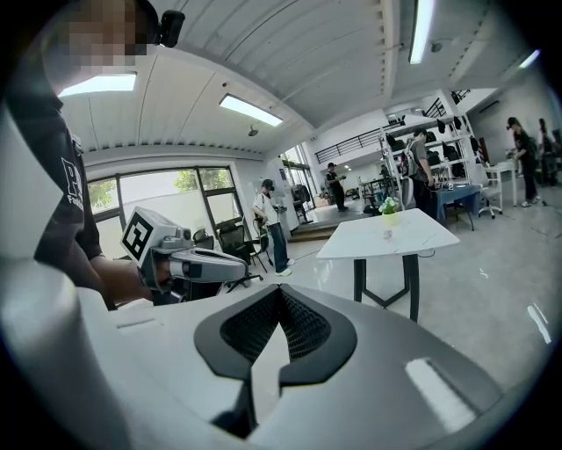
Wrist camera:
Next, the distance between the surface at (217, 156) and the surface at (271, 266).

277 cm

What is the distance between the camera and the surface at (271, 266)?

247 cm

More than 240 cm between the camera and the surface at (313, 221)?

Yep

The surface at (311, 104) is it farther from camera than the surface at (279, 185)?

Nope

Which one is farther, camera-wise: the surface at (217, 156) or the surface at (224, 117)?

The surface at (217, 156)

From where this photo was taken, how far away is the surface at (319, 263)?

210 cm

